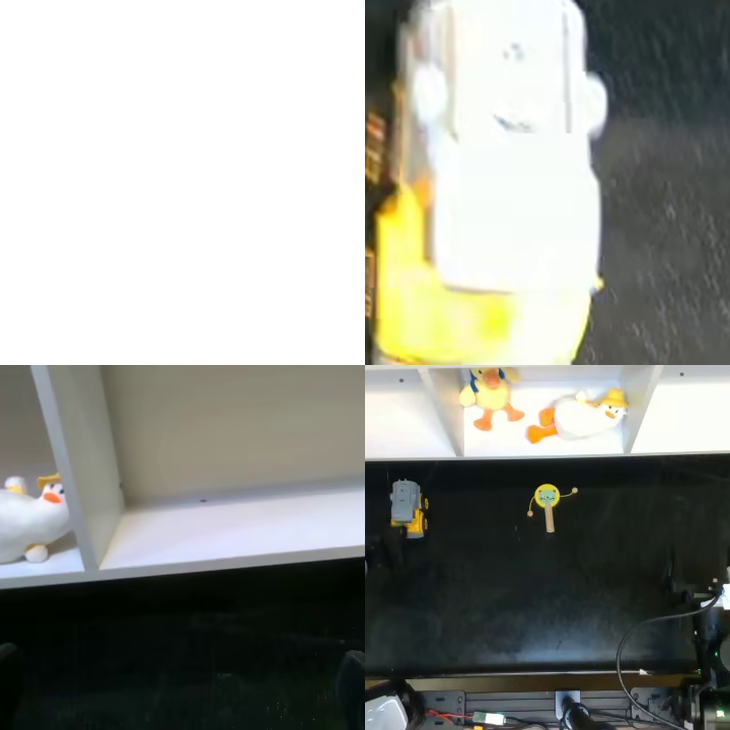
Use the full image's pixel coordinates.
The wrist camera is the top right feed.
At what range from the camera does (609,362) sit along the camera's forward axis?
0.214 metres

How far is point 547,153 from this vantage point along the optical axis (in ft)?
0.504

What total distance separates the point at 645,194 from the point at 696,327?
0.162 feet

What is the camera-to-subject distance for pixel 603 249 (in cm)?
22.8

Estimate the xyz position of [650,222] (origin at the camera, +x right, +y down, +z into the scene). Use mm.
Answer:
(35, 15, 237)

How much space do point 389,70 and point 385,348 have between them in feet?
0.345

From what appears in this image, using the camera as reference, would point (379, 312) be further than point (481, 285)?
Yes

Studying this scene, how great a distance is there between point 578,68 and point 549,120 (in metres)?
0.018

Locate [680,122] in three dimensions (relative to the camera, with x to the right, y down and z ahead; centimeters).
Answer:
(4.7, -2.2, 25.6)

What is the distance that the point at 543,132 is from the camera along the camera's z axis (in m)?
0.155

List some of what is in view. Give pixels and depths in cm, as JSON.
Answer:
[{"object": "truck", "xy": [487, 217], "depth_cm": 14.5}]

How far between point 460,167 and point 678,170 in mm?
121

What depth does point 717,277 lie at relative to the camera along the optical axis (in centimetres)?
23.9

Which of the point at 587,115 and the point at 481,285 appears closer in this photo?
the point at 481,285

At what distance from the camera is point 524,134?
15.3cm

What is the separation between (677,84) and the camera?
0.859 ft

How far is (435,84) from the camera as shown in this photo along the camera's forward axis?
15.5cm

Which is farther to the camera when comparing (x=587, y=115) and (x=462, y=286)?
(x=587, y=115)
